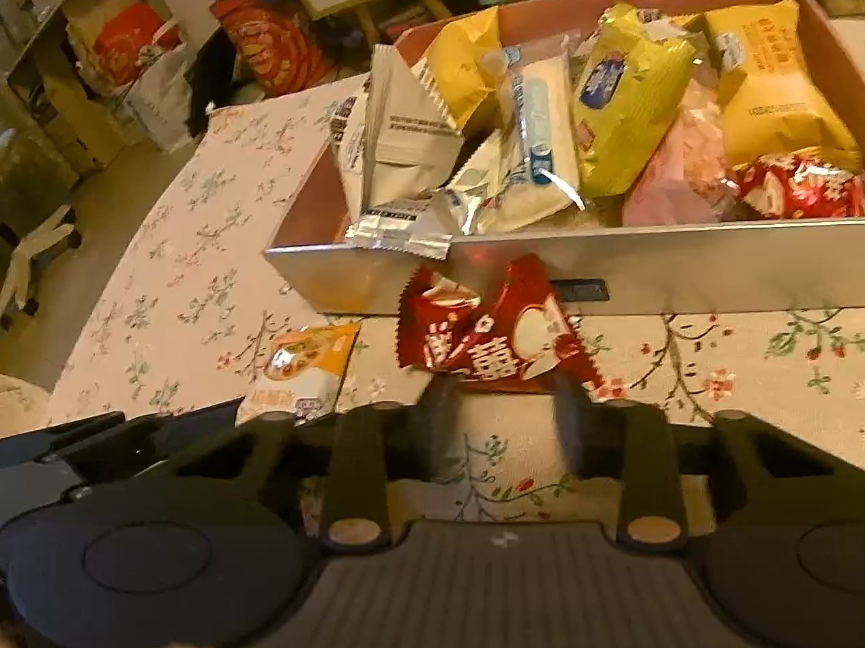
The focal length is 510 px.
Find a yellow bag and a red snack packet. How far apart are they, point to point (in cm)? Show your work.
Yellow bag: pixel (626, 104), depth ≈ 15.8 cm
Red snack packet: pixel (512, 341), depth ≈ 15.3 cm
Offset in the image plane ≈ 8.5 cm
Depth offset = 15.8 − 15.3 = 0.5 cm
Total distance = √(offset in the image plane² + depth offset²) = √(8.5² + 0.5²) = 8.5 cm
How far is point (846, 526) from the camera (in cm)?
4.9
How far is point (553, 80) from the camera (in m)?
0.207
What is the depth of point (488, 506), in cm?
15.4
